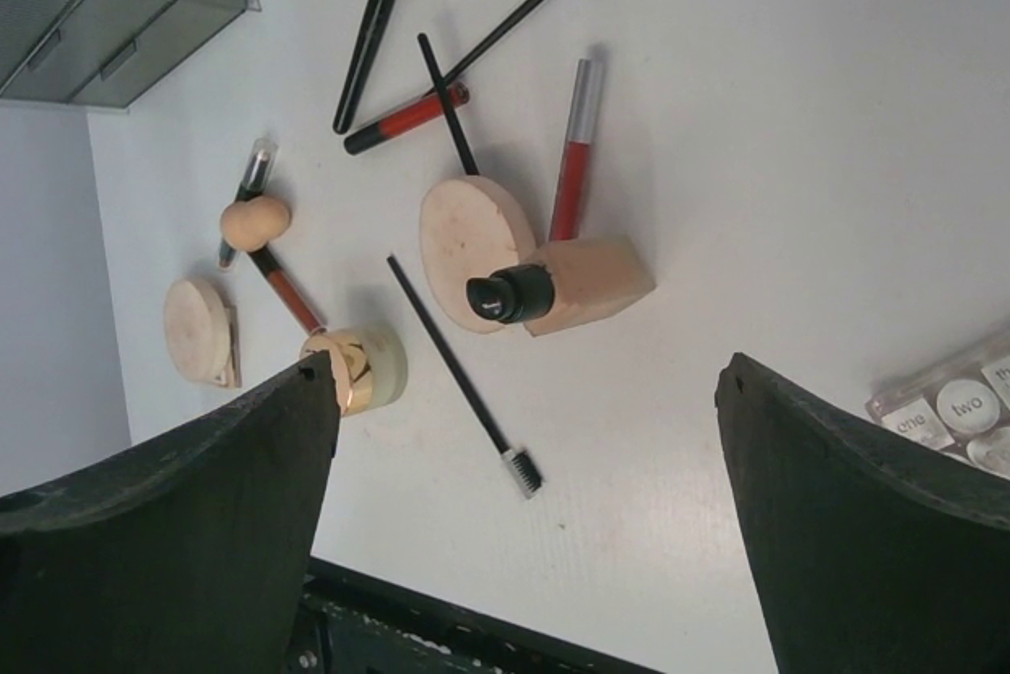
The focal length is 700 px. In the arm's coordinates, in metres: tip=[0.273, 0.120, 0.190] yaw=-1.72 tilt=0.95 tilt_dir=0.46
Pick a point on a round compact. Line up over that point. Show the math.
Round compact: pixel (966, 401)
Where the gripper would land: (808, 270)
Gap right in the picture ≈ 0.062 m
Gap up in the picture ≈ -0.042 m
Picture right, in the arm's axes = (cos(yaw), sin(yaw)) = (cos(-1.72), sin(-1.72)) = (-0.149, -0.989)
Picture up, in the arm's axes = (-sin(yaw), cos(yaw)) = (0.989, -0.149)
Move = gap right × picture right + gap up × picture up = 0.062 × (-0.149, -0.989) + (-0.042) × (0.989, -0.149) = (-0.051, -0.055) m
Goal = tip + move = (0.273, 0.120) + (-0.051, -0.055) = (0.222, 0.065) m
Length of the move = √((-0.051)² + (-0.055)²) = 0.075 m
Lined up before the move (within 0.02 m)? 0.075 ≥ 0.02, so no
